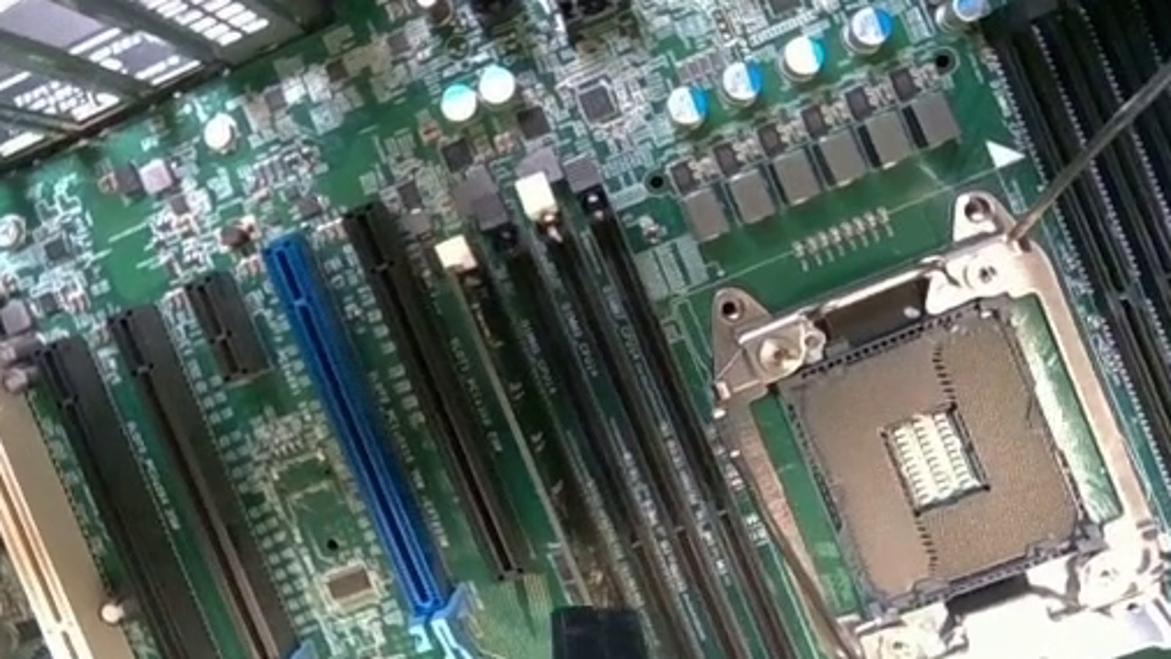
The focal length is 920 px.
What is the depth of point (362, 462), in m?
0.205
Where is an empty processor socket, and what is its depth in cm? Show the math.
Position in the image: (933, 455)
Endpoints: (886, 338), (983, 582)
Size in the image = √((983 - 886)² + (582 - 338)²) = 263 px
True size ≈ 5.8 cm
Depth = focal length · true size / size in the image = 920 · 5.8 / 263 = 20.3 cm
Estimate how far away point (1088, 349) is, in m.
0.197
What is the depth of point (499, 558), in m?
0.203
